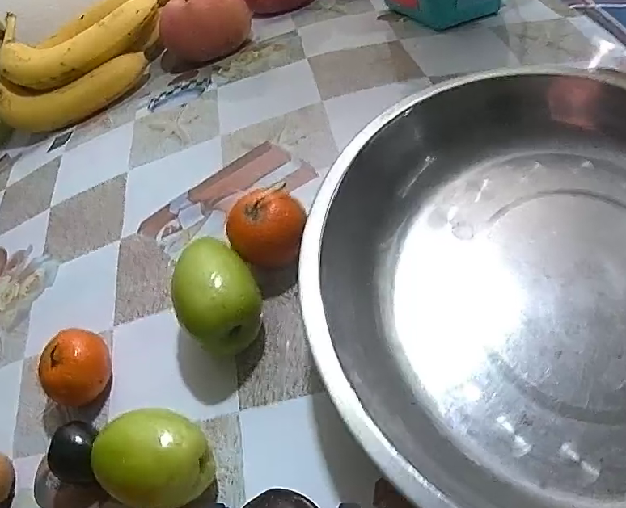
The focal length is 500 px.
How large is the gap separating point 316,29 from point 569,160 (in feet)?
0.73

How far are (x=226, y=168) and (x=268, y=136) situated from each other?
0.104 feet

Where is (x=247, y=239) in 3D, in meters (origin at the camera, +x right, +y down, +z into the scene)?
(-0.027, -0.007, 0.211)

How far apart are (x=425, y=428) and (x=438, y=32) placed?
28.3 centimetres

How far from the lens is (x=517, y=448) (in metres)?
0.15

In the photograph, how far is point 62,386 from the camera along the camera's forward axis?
0.639ft

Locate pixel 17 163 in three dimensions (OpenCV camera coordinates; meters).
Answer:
(-0.257, -0.098, 0.387)

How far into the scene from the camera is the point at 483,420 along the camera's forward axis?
0.16 meters

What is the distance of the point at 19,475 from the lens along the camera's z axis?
19.8 cm

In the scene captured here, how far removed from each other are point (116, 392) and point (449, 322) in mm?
152

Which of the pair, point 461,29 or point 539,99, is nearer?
point 539,99

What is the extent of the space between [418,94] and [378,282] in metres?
0.10

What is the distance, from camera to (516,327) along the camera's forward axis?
0.600 feet

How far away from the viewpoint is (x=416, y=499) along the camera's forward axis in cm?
12.5

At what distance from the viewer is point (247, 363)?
0.20 metres

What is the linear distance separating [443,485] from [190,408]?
11.3cm

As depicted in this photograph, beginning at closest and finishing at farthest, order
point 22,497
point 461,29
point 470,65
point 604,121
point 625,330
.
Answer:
point 625,330, point 22,497, point 604,121, point 470,65, point 461,29

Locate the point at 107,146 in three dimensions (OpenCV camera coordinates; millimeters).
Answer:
(-147, -86, 340)

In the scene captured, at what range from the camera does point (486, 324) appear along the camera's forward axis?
18.7cm

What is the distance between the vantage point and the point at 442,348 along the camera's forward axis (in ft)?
0.61

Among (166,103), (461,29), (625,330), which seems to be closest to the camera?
(625,330)

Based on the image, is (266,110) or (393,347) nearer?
(393,347)

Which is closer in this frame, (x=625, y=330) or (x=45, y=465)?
(x=625, y=330)
